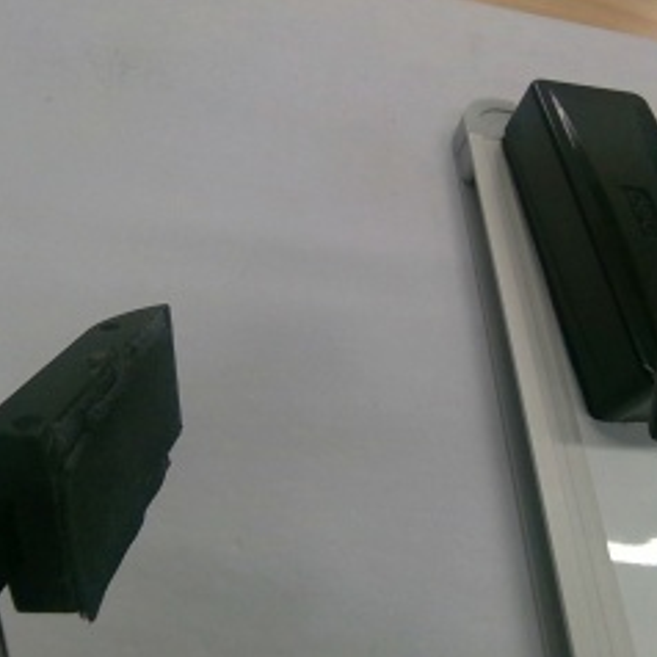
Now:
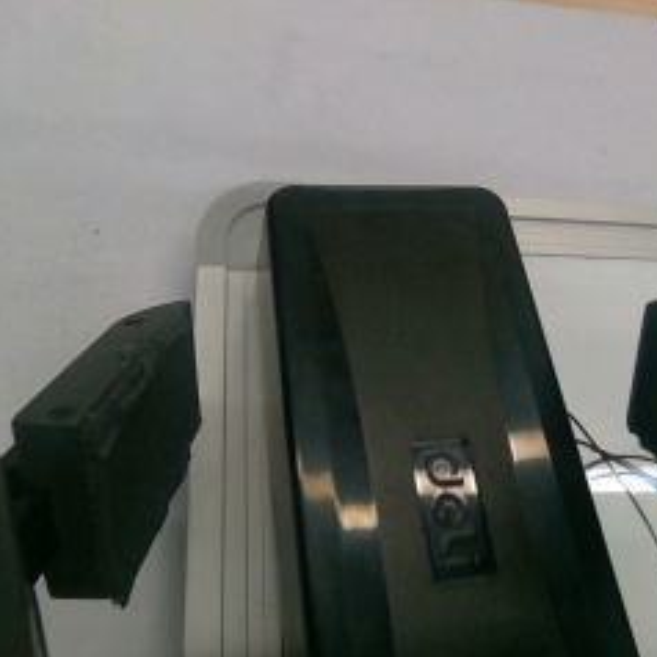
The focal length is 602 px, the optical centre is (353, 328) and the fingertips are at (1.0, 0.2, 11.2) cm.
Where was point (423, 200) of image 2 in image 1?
[607, 96]
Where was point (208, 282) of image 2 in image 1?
[475, 141]
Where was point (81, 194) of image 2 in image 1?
[379, 102]
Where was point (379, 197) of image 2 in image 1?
[584, 91]
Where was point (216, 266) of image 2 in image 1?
[478, 134]
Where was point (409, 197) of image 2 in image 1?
[600, 94]
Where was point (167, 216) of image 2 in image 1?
[430, 117]
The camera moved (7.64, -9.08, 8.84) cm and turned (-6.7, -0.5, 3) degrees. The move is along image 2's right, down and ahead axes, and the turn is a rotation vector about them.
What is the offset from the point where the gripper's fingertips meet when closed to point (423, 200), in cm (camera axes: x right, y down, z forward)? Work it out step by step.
In image 1: (607, 96)
Lens distortion: small
With the camera's turn undone = (607, 96) rotated by (6.7, 0.5, -3) degrees = (613, -4)
Disparity in y = -4 − 200 = -204 px
Pixels from centre = -4 − 328 = -332 px
Depth = (focal length × move down − pixels from centre × move ahead) / disparity = (602 × (-9.08) − (-332) × 8.84) / (-204) = (-5466.16 − (-2934.88)) / (-204) = -2531.28 / (-204) = 12.4 cm
Right of the camera = (x − centre x) × depth / focal length = (423 − 353) × 12.4 / 602 = 1.4 cm
Down from the camera = (y − centre y) × depth / focal length = (200 − 328) × 12.4 / 602 = -2.6 cm
From the fingertips = (right, down, depth) − fingertips = (1.4, -2.6, 12.4) − (1.0, 0.2, 11.2) = (0.4, -2.8, 1.2) cm
Would the fingertips close on that exact spot? no
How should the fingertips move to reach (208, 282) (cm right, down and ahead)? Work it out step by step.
In image 1: (475, 141)
Lens distortion: small
With the camera's turn undone = (475, 141) rotated by (6.7, 0.5, -3) degrees = (474, 53)
Disparity in x = 474 − 208 = 266 px
Pixels from centre = 474 − 353 = 121 px
Depth = (focal length × move right − pixels from centre × move ahead) / disparity = (602 × 7.64 − 121 × 8.84) / 266 = (4599.28 − 1069.64) / 266 = 3529.64 / 266 = 13.3 cm
Right of the camera = (x − centre x) × depth / focal length = (208 − 353) × 13.3 / 602 = -3.2 cm
Down from the camera = (y − centre y) × depth / focal length = (282 − 328) × 13.3 / 602 = -1.0 cm
From the fingertips = (right, down, depth) − fingertips = (-3.2, -1.0, 13.3) − (1.0, 0.2, 11.2) = (-4.2, -1.2, 2.1) cm
Would the fingertips close on that exact spot? no
